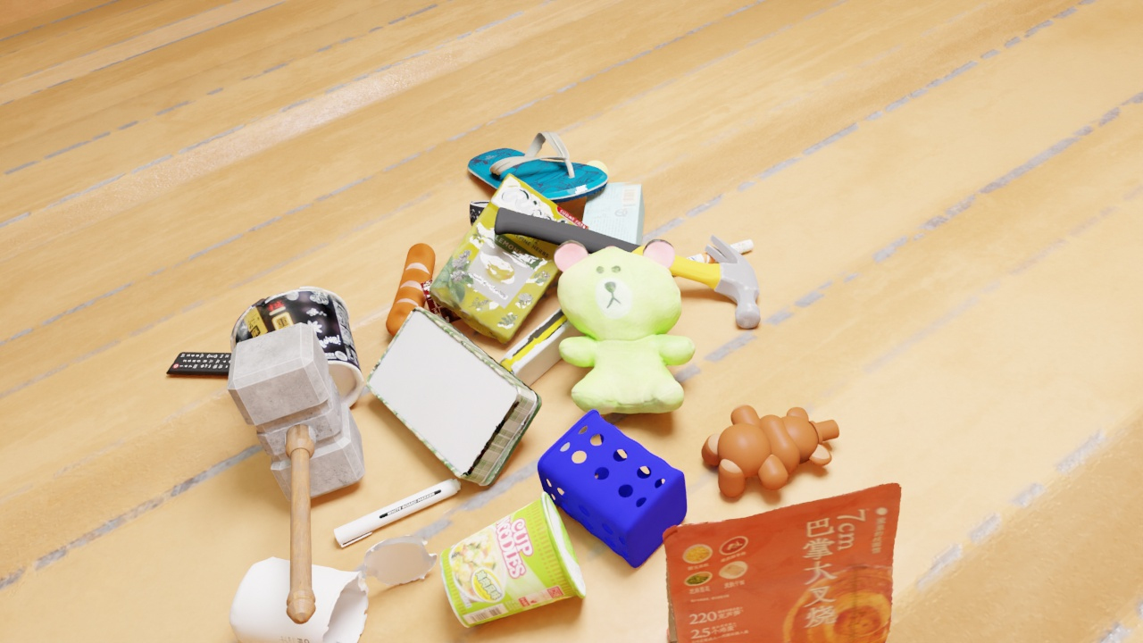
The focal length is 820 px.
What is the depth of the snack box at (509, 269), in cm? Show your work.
Edge pixels: (549, 199), (464, 322)
Physical size across the view ≈ 18.1 cm
Size in the image = √((549 - 464)² + (322 - 199)²) = 150 px
Depth = focal length × physical size / size in the image = 820 × 18.1 / 150 = 98.9 cm
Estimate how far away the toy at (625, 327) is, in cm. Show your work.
Edge pixels: (624, 250), (624, 414)
Physical size across the view ≈ 17.7 cm
Size in the image = 414 - 250 = 164 px
Depth = focal length × physical size / size in the image = 820 × 17.7 / 164 = 88.5 cm
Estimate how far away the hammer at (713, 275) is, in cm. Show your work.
Edge pixels: (499, 209), (759, 312)
Physical size across the view ≈ 33.0 cm
Size in the image = √((759 - 499)² + (312 - 209)²) = 280 px
Depth = focal length × physical size / size in the image = 820 × 33.0 / 280 = 96.6 cm
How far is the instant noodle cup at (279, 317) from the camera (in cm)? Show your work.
Edge pixels: (236, 320), (364, 384)
Physical size across the view ≈ 16.4 cm
Size in the image = √((364 - 236)² + (384 - 320)²) = 143 px
Depth = focal length × physical size / size in the image = 820 × 16.4 / 143 = 94.0 cm
